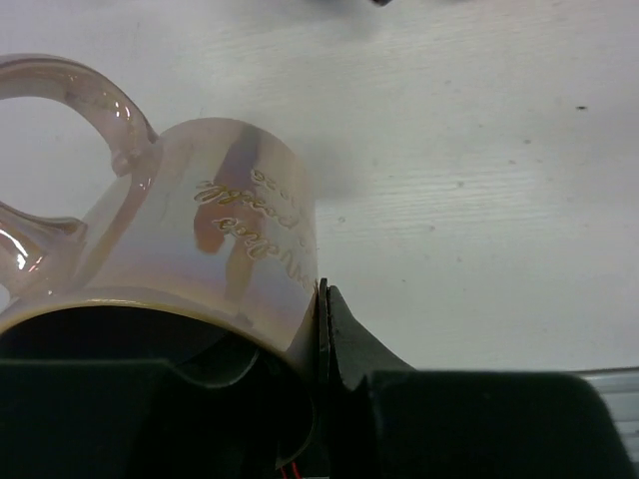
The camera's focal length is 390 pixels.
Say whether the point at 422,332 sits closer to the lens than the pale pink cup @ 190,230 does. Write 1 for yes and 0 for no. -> 0
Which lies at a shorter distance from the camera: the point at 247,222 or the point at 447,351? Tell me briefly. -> I'd say the point at 247,222.
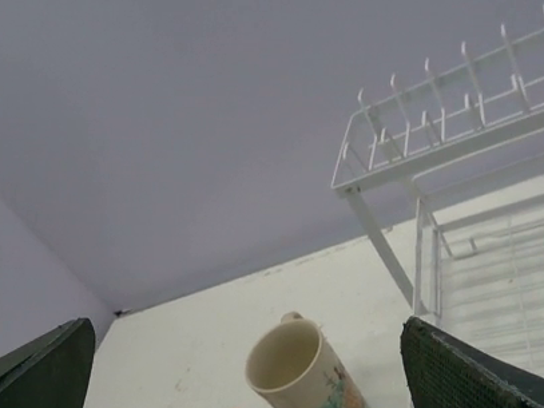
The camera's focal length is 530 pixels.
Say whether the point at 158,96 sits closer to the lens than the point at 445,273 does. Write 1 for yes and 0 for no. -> 0
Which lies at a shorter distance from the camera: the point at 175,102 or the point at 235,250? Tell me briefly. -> I'd say the point at 175,102.
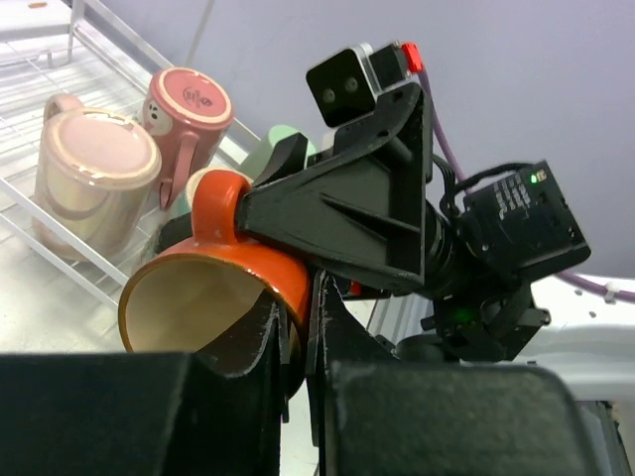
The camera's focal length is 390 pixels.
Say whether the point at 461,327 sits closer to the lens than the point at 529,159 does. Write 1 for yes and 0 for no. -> 1
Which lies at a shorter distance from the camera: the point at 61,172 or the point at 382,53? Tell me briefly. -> I'd say the point at 382,53.
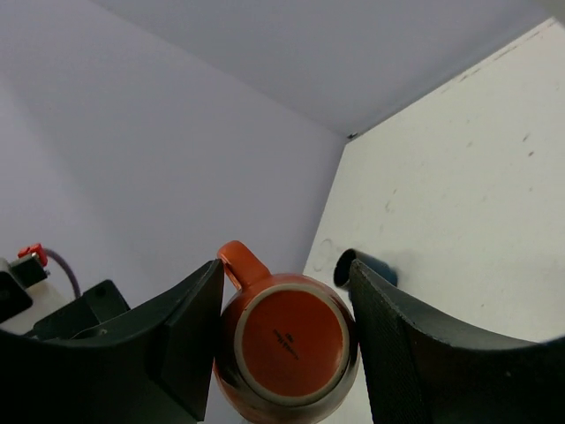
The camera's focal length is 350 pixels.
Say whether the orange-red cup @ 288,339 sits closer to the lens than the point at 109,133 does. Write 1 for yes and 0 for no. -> 1
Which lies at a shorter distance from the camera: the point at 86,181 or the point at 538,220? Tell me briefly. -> I'd say the point at 538,220.
